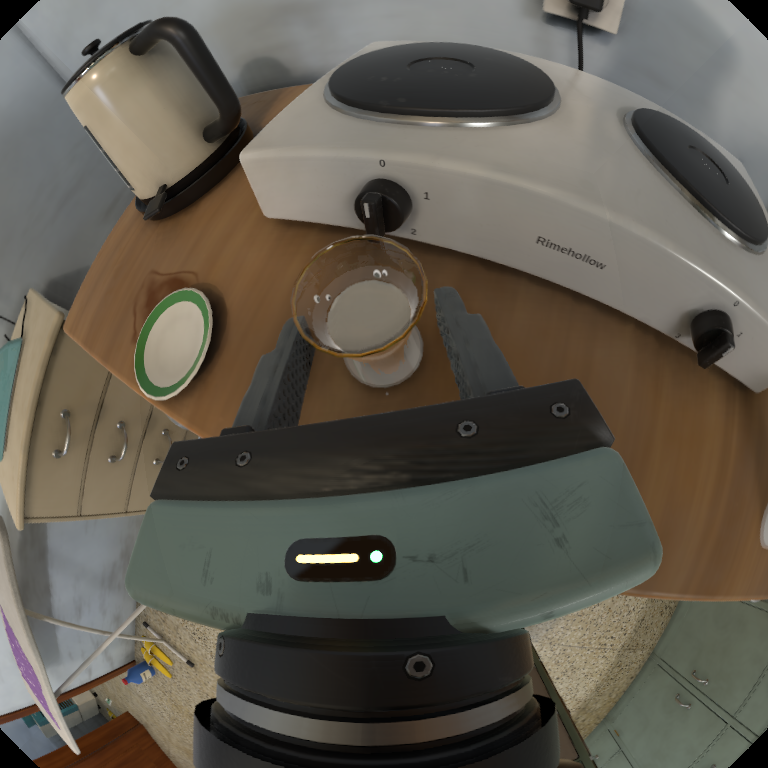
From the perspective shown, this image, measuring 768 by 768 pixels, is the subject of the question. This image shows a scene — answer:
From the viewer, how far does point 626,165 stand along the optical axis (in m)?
0.117

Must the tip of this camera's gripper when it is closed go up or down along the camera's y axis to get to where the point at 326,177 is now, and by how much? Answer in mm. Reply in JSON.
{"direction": "up", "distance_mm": 99}

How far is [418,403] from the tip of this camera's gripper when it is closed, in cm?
5.9

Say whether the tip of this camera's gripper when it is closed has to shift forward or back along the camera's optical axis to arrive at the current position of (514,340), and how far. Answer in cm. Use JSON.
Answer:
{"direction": "forward", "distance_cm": 3.1}

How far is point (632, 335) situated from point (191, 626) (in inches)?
71.69

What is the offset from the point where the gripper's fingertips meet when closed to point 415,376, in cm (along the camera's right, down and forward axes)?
(2.5, 2.8, 3.5)

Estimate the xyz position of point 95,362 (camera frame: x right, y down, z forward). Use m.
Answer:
(-0.598, -0.045, 0.447)

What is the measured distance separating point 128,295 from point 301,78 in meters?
0.444

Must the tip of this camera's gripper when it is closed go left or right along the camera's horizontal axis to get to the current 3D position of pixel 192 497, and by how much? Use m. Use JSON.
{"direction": "left", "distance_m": 0.038}

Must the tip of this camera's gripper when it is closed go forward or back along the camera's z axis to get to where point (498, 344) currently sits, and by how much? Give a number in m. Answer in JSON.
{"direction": "forward", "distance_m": 0.032}

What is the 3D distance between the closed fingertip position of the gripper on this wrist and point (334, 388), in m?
0.059

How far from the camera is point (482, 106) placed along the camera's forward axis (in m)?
0.127

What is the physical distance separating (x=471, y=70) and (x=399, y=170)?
136mm

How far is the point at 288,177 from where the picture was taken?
0.172 meters

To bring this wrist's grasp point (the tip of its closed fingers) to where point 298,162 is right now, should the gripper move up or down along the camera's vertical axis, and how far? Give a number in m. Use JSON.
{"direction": "up", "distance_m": 0.109}

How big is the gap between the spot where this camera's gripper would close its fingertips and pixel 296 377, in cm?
4.9

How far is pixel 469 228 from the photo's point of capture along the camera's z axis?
0.541ft

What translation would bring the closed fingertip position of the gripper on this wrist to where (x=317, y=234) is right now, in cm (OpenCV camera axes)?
(-4.6, -8.5, 7.1)

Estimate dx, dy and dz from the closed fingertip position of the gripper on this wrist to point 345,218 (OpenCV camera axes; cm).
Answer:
(-2.1, -8.3, 4.6)

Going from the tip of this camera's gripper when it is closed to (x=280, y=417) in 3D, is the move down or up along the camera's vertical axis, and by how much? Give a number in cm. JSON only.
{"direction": "down", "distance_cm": 4.4}
